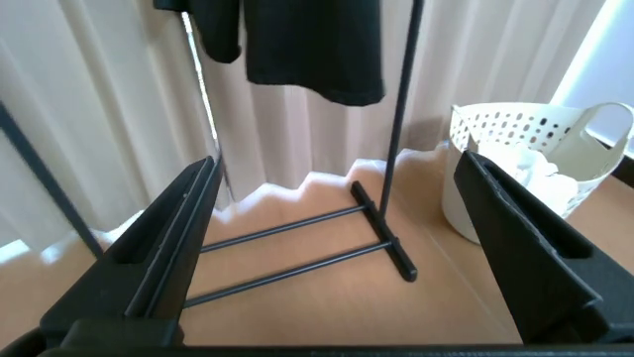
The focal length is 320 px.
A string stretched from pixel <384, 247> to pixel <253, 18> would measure 74.6 centimeters.
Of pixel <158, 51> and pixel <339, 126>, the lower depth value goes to pixel <158, 51>.
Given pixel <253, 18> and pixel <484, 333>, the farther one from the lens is pixel <484, 333>.
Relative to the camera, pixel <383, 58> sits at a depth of 101.8 centimeters.
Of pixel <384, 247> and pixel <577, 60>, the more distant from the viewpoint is pixel <577, 60>.
